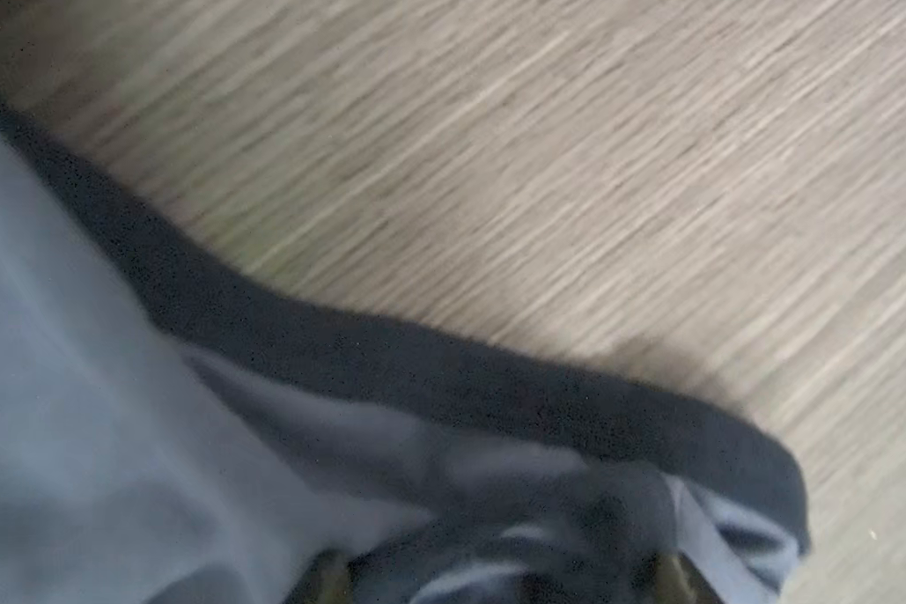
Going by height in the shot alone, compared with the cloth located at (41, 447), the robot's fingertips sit lower.
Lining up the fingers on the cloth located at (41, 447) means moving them 0.075 m left and 0.017 m up.
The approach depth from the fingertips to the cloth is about 0.010 m.
